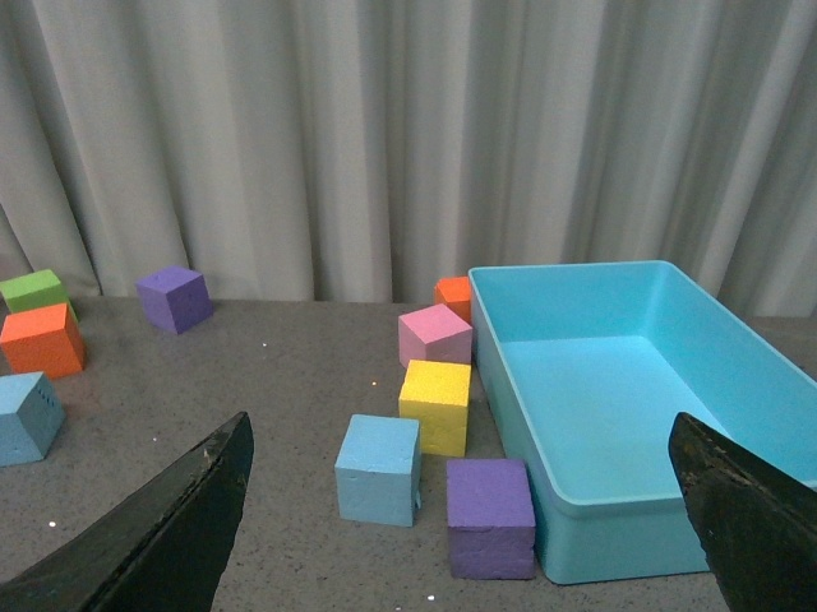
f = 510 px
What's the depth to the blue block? Looks like 0.376 m.
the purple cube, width The purple cube: about 0.056 m.
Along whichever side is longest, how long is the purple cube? I'd guess 0.083 m.
